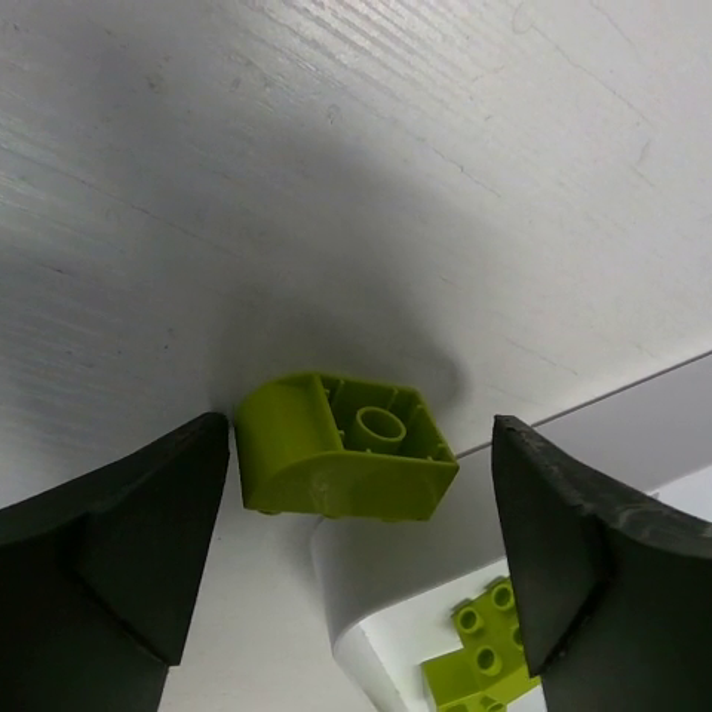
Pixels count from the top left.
I need the distance between the fingertips and the lime green lego at x=331, y=445. (in centimeters) Round it.
2 centimetres
